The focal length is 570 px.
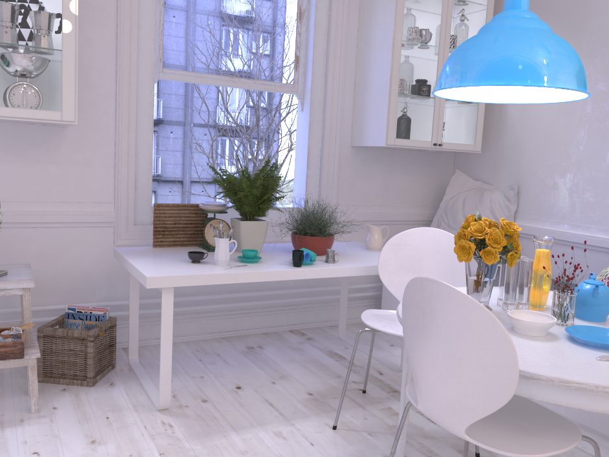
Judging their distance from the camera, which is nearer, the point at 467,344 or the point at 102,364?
the point at 467,344

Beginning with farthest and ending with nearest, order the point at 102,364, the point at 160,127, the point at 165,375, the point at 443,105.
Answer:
the point at 160,127
the point at 443,105
the point at 102,364
the point at 165,375

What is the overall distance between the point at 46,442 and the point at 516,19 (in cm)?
234

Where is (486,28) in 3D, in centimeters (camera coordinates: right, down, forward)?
(66, -73, 208)

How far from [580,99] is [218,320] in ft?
7.88

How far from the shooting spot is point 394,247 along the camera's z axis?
2710mm

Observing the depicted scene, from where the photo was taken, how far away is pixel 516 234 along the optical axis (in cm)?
200

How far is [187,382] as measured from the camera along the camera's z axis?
9.32 feet

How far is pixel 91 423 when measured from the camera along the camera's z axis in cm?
238

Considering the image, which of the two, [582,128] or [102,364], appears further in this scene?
[582,128]

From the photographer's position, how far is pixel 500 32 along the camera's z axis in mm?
1994

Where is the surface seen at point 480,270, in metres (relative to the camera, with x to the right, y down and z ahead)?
(0.61, 0.15, 2.00)

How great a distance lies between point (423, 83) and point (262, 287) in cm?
167

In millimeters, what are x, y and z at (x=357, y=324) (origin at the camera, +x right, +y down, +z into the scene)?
(369, 674, 4009)

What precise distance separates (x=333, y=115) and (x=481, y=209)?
3.98ft

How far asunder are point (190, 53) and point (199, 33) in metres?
0.13

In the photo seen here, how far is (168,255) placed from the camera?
2846mm

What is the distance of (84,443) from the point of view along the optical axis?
2.21 metres

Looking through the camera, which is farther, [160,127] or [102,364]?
[160,127]

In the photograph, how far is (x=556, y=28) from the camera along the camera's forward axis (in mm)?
3566

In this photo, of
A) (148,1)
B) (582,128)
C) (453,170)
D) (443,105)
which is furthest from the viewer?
(453,170)

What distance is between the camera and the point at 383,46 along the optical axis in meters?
3.58

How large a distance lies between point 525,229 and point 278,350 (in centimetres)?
180
